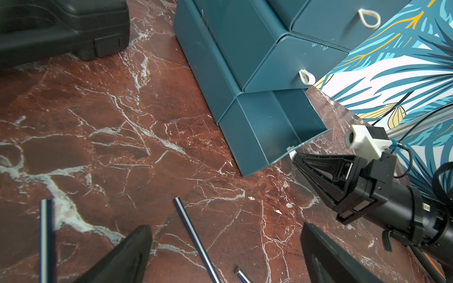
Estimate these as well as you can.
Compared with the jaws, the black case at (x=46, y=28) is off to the left.
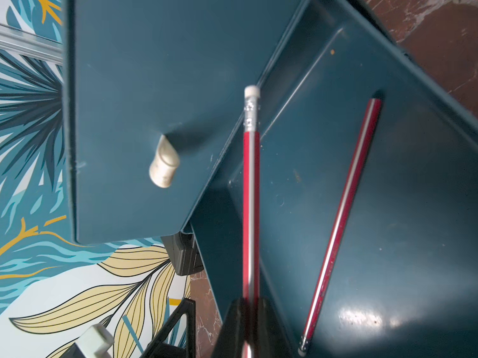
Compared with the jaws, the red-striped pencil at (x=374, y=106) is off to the right.
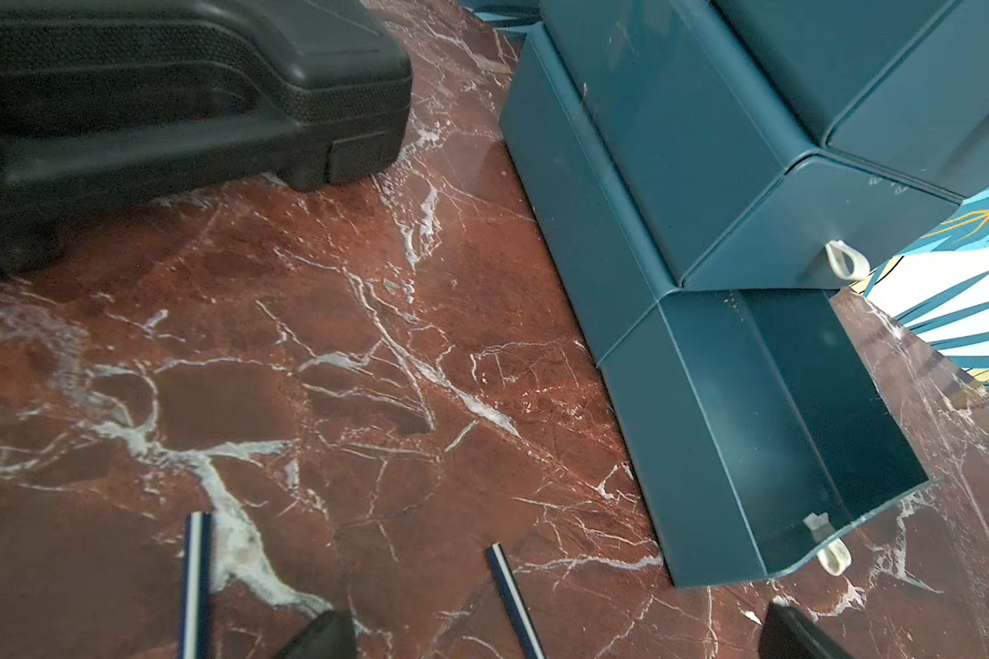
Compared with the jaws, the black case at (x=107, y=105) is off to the left.
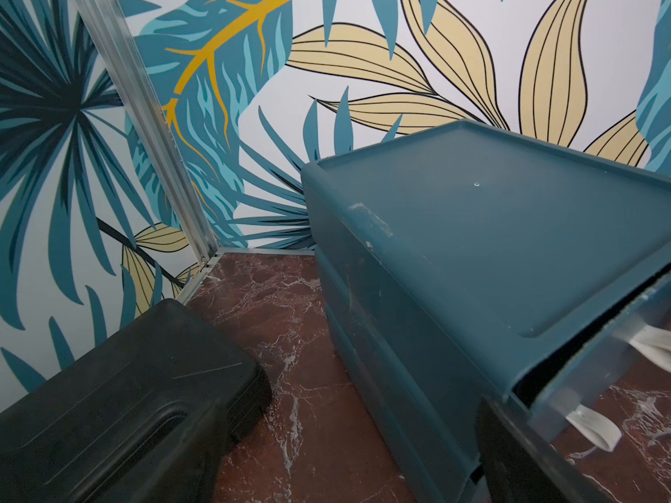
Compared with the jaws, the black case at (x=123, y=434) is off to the left.
